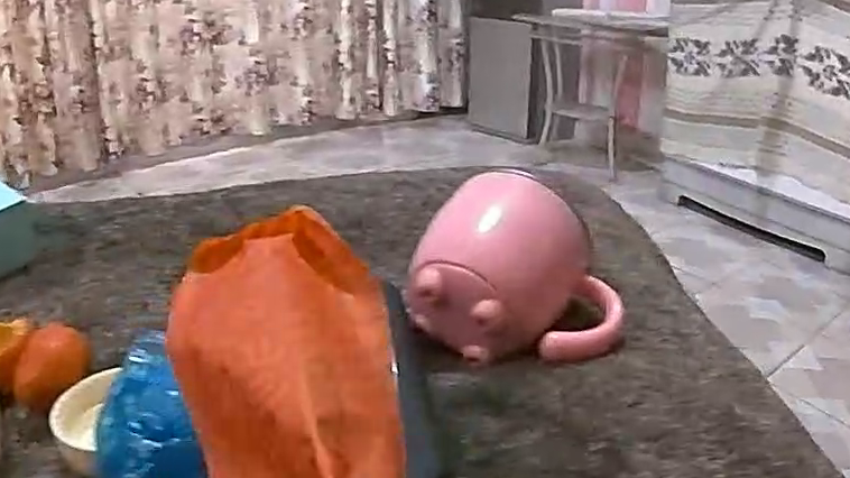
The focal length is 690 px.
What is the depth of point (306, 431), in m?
0.124
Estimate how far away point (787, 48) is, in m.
1.495
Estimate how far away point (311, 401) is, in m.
0.129
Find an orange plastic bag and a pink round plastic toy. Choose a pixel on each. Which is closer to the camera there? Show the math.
Orange plastic bag: at (282, 328), depth: about 14.6 cm
Pink round plastic toy: at (499, 263), depth: about 29.5 cm
Compare the depths: 14.6 < 29.5
Answer: orange plastic bag
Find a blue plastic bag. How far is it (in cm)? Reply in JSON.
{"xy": [150, 460], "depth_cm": 19.4}
